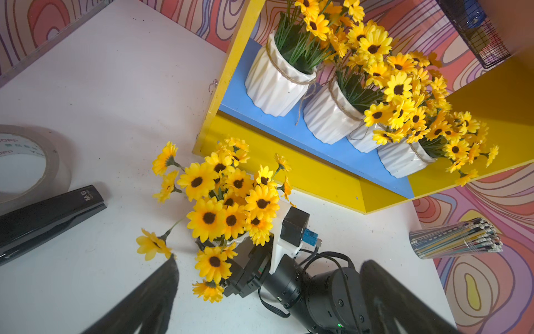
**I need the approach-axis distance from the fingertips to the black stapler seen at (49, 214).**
9.7 centimetres.

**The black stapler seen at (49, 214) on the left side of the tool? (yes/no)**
Yes.

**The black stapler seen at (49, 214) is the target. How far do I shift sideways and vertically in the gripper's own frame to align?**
Left: 24.0 centimetres, down: 5.0 centimetres.

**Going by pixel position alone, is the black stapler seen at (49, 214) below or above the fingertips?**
Above.

